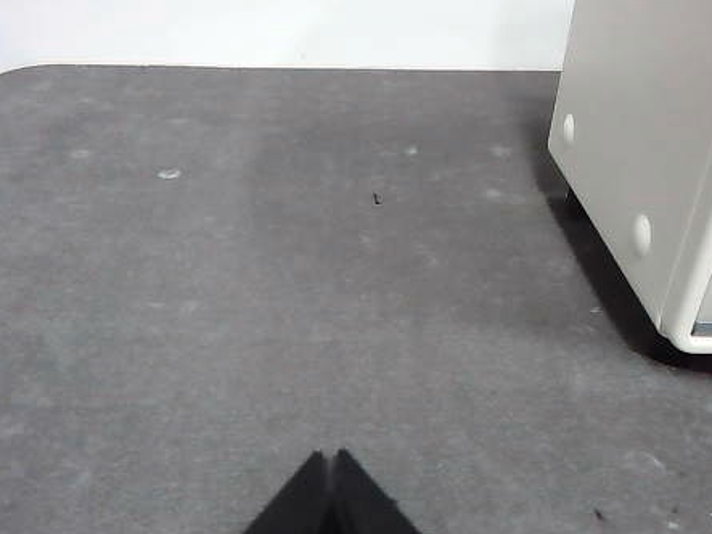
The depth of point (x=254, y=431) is 11.3 in.
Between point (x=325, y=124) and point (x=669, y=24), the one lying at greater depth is point (x=325, y=124).
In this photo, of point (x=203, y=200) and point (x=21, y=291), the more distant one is point (x=203, y=200).
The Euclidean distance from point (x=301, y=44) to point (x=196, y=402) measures 19.2 in.
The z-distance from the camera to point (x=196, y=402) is 11.9 in.
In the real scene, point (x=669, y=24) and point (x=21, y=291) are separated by 12.8 in, point to point.
